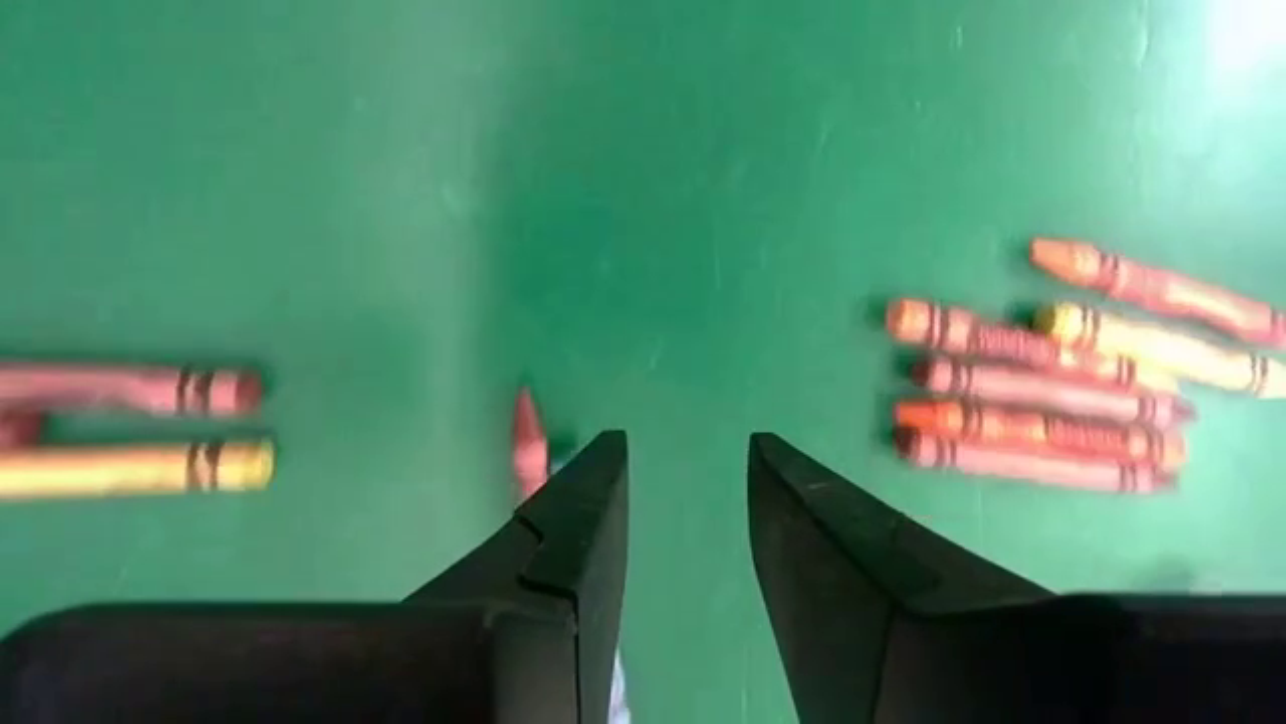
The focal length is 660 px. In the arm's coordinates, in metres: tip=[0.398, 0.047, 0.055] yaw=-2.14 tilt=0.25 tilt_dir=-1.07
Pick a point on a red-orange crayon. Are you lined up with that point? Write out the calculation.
Red-orange crayon: at (1106, 475)
Going straight down, the gripper lands at: (654, 399)
Gap right in the image ≈ 0.129 m
Gap up in the image ≈ -0.025 m
Image right, in the arm's axes = (cos(yaw), sin(yaw)) = (cos(-2.14), sin(-2.14)) = (-0.539, -0.842)
Image up, in the arm's axes = (-sin(yaw), cos(yaw)) = (0.842, -0.539)
Move = gap right × image right + gap up × image up = 0.129 × (-0.539, -0.842) + (-0.025) × (0.842, -0.539) = (-0.091, -0.095) m
Target = tip + move = (0.398, 0.047) + (-0.091, -0.095) = (0.307, -0.048) m
Distance to move = √((-0.091)² + (-0.095)²) = 0.132 m
Lined up (within 0.02 m)? 0.132 ≥ 0.02, so no
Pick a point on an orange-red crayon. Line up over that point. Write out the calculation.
Orange-red crayon: at (949, 419)
Going straight down, the gripper lands at: (654, 399)
Gap right in the image ≈ 0.078 m
Gap up in the image ≈ -0.007 m
Image right, in the arm's axes = (cos(yaw), sin(yaw)) = (cos(-2.14), sin(-2.14)) = (-0.539, -0.842)
Image up, in the arm's axes = (-sin(yaw), cos(yaw)) = (0.842, -0.539)
Move = gap right × image right + gap up × image up = 0.078 × (-0.539, -0.842) + (-0.007) × (0.842, -0.539) = (-0.048, -0.062) m
Target = tip + move = (0.398, 0.047) + (-0.048, -0.062) = (0.350, -0.015) m
Distance to move = √((-0.048)² + (-0.062)²) = 0.078 m
Lined up before the move (within 0.02 m)? 0.078 ≥ 0.02, so no
